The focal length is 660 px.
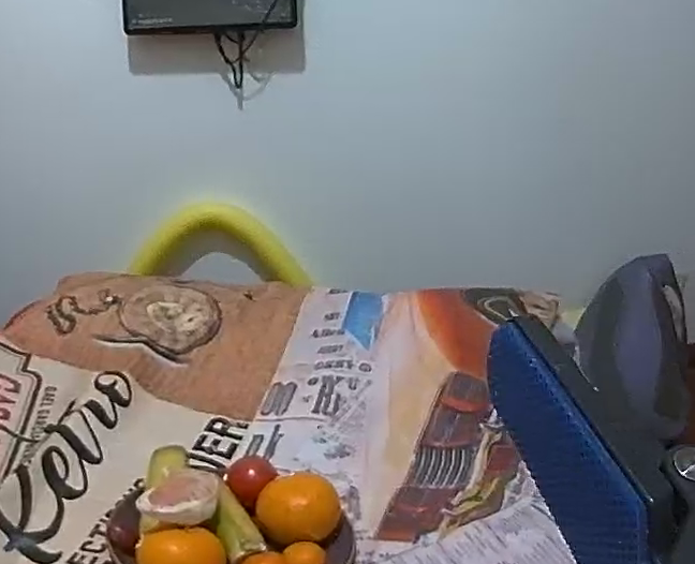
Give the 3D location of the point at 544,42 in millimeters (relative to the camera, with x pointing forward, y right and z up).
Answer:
(1465, 488, 541)

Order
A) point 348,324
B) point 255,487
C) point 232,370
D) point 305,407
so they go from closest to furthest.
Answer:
point 255,487 < point 305,407 < point 232,370 < point 348,324

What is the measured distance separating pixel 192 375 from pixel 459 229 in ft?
3.330

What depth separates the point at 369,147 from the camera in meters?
1.538

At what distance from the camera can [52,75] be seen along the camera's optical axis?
1.433 m

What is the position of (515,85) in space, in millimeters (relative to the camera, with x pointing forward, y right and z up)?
(1499, 412, 446)

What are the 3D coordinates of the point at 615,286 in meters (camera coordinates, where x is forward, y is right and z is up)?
(1.574, 0.672, -0.038)

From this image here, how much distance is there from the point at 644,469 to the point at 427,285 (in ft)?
5.241

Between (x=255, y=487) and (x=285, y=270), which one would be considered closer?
(x=255, y=487)

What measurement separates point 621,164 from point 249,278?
98.6 centimetres

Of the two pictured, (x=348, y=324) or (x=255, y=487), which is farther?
(x=348, y=324)

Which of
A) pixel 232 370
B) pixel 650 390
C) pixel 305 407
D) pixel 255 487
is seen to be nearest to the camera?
pixel 255 487

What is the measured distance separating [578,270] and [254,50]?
3.276 ft

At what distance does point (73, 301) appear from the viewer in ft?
2.604

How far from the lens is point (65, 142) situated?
1495 mm

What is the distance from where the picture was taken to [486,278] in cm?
167.5

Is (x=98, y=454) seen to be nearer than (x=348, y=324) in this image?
Yes

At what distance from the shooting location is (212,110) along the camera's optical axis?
4.881 feet

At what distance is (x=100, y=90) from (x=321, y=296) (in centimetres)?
91.7

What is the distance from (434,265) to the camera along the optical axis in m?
1.655

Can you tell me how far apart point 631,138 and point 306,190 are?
2.761ft

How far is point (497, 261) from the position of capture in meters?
1.661

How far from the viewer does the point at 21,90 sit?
56.70 inches
